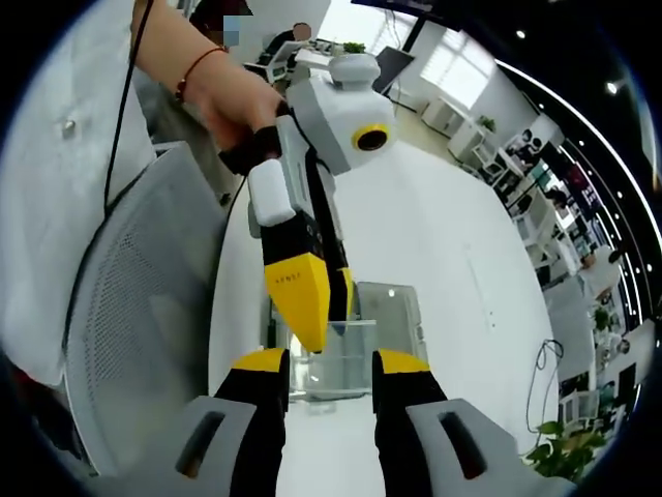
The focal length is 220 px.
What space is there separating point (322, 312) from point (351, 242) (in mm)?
302

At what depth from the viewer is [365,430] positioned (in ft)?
0.773

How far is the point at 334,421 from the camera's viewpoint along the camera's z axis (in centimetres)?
23.3

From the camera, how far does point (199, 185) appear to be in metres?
0.264

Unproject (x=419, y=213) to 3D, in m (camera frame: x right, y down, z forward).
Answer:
(0.227, -0.102, 0.531)

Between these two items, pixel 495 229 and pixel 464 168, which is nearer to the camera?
pixel 495 229

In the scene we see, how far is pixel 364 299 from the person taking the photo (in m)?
0.317

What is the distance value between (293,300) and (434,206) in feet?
1.954

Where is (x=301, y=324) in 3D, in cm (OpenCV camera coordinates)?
(-1.5, 3.6, 10.6)

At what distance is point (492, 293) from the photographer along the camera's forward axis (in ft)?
1.577

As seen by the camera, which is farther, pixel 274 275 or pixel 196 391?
pixel 196 391

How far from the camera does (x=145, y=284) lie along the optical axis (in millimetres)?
178

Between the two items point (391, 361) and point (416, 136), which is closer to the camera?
point (391, 361)

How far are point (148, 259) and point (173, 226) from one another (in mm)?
57

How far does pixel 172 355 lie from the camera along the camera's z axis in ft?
0.632

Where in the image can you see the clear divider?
[331,357]

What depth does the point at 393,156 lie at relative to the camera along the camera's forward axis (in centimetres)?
66.2

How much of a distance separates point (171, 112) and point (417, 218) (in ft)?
3.235
